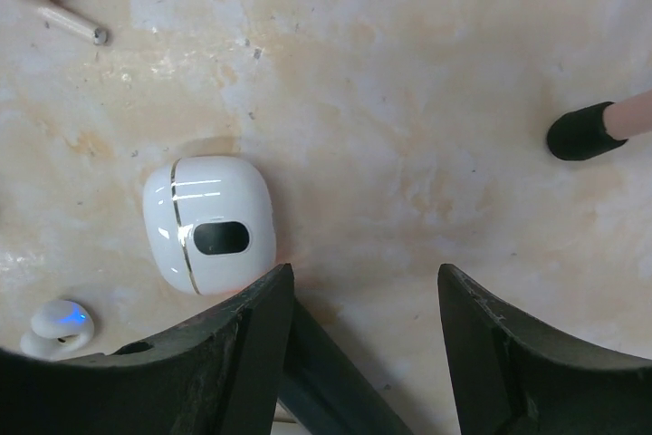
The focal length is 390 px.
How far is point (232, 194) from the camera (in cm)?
13.7
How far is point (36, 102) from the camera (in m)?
0.14
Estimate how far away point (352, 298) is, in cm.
18.1
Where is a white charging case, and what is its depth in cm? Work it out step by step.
Position in the image: (208, 222)
Edges: (200, 157), (218, 293)
Size in the image = √((218 − 200)² + (293 − 157)²) = 137 px
True size ≈ 5.1 cm
Depth = focal length × true size / size in the image = 390 × 5.1 / 137 = 14.5 cm
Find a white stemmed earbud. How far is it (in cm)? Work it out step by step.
Position in the image: (60, 334)
Edges: (36, 313), (73, 350)
Size in the image = √((73 − 36)² + (350 − 313)²) = 52 px
True size ≈ 2.2 cm
Depth = focal length × true size / size in the image = 390 × 2.2 / 52 = 16.5 cm
